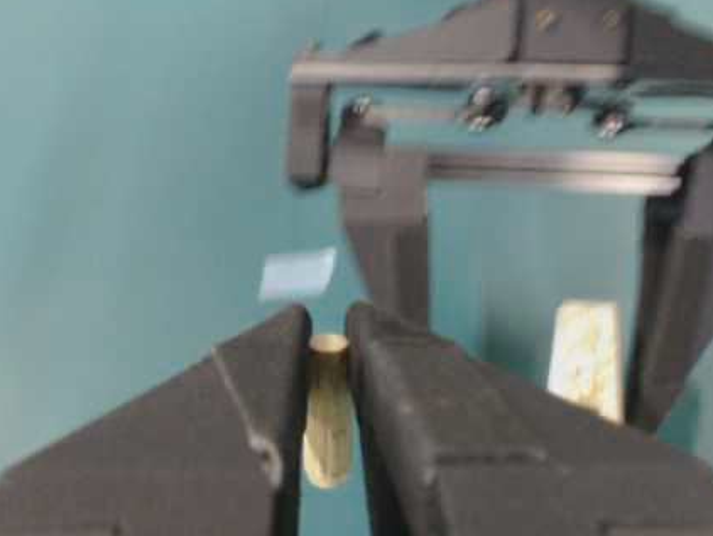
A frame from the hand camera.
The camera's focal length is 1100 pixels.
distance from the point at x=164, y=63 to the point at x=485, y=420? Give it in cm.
36.3 centimeters.
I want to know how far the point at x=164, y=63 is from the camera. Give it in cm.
43.6 centimeters.
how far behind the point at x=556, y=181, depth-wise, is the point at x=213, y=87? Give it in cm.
13.6 centimeters.
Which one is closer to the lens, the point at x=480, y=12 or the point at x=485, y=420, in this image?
The point at x=485, y=420.
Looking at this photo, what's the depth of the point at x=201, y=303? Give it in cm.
37.1 centimeters.
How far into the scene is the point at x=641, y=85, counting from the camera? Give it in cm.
27.4 centimeters.
